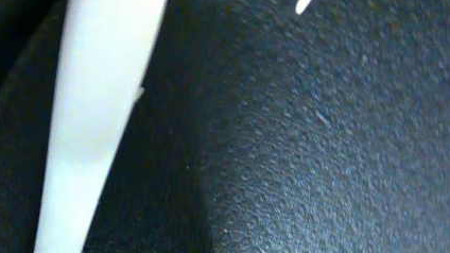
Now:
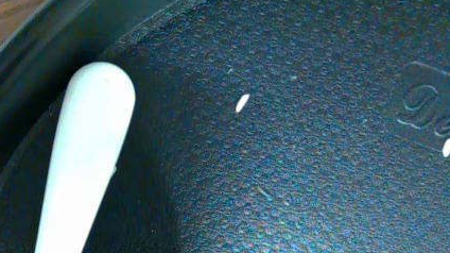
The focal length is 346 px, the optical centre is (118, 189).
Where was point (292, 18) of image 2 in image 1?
out of view
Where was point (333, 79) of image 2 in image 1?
out of view
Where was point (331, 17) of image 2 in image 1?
out of view
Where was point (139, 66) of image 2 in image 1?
out of view
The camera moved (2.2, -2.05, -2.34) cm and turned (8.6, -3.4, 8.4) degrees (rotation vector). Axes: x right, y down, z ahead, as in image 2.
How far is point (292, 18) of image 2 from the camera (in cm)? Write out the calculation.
In image 1: out of view, so can't triangulate
Depth: about 11.7 cm
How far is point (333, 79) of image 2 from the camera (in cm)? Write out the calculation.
In image 1: out of view, so can't triangulate
Depth: about 11.8 cm
